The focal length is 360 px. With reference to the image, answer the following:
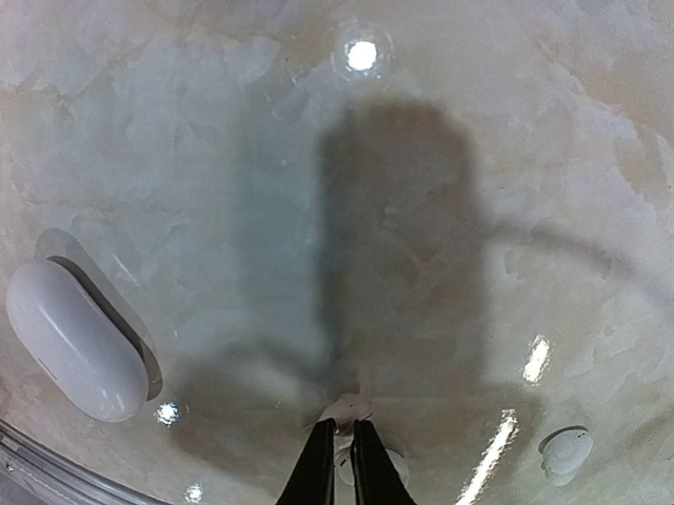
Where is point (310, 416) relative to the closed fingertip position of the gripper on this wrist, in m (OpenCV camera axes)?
(-0.011, 0.003, 0.020)

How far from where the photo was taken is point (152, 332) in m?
0.11

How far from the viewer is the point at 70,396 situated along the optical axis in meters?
0.10

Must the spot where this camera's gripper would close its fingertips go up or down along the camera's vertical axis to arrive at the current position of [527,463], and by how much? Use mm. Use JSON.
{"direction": "down", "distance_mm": 33}

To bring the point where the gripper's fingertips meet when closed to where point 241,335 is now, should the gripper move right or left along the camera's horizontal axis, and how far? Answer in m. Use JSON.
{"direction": "left", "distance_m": 0.031}

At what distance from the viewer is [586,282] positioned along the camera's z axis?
0.284 ft

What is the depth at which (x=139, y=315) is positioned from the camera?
10.7 centimetres

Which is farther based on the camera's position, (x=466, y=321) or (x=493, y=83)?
(x=466, y=321)

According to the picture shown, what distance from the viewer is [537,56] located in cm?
6.9

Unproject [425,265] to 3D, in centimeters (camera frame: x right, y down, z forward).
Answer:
(2.2, 0.4, 9.0)

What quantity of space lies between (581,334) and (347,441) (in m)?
0.08

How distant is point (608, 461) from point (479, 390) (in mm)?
94

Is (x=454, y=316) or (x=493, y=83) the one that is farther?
(x=454, y=316)

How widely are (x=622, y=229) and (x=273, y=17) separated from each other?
109 millimetres

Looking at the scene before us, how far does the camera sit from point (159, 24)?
0.246ft

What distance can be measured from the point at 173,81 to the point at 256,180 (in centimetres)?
3.6

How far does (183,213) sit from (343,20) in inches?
2.56

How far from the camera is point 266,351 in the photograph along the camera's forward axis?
105 millimetres

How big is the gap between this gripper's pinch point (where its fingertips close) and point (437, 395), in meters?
0.03

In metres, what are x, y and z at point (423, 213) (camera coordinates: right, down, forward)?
(0.021, -0.009, 0.086)

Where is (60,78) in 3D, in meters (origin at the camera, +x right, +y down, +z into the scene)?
(-0.089, -0.055, 0.082)

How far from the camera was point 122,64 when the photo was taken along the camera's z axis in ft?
0.26

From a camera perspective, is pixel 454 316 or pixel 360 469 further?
pixel 454 316

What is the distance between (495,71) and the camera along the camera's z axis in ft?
0.24

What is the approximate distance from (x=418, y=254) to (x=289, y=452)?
0.09 metres
